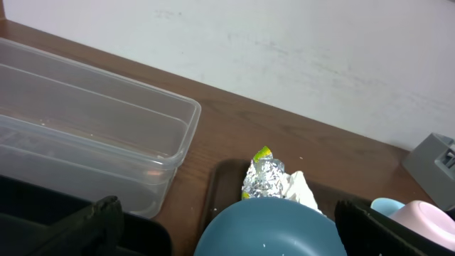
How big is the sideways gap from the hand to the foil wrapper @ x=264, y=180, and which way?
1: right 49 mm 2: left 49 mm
1
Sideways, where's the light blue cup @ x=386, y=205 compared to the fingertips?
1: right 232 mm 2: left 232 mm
1
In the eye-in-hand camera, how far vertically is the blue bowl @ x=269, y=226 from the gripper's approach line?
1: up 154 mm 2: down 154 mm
2
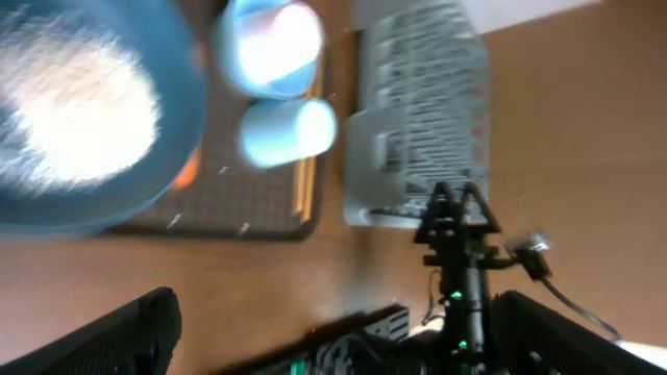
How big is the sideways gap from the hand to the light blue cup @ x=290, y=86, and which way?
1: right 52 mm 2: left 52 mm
2
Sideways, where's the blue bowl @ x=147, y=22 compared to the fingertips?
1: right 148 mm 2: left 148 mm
2
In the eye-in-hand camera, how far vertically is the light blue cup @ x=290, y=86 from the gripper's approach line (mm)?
up 7 mm
